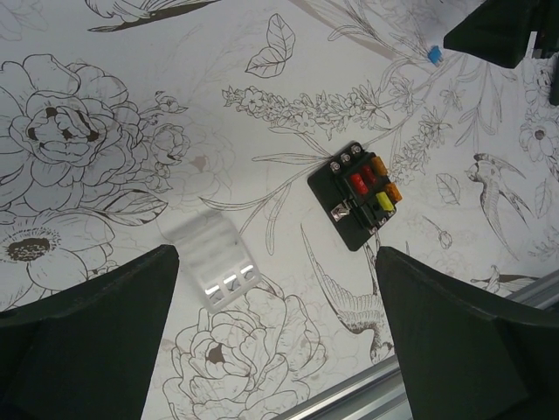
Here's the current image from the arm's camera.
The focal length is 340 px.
How far to the left or right of where the gripper is pointing is the blue fuse at <435, 56>? Answer in a sentence.
Answer:
The arm's lateral step to align the jaws with the blue fuse at <435, 56> is 0.19 m to the right.
What is the projected distance from the fingertips to the tiny yellow fuse at <383, 199> along the approach direction? Answer in a sentence.
Answer:
The forward distance from the fingertips along the gripper's axis to the tiny yellow fuse at <383, 199> is 0.13 m.
Would the hand remain short of the blue fuse at <435, 56> following a 0.4 m forward move along its axis?
Answer:
No
How should I move, left or right, to get my gripper in line with the tiny yellow fuse at <383, 199>? Answer in a sentence.
Answer:
Horizontally, the tiny yellow fuse at <383, 199> is offset from the gripper to the right.
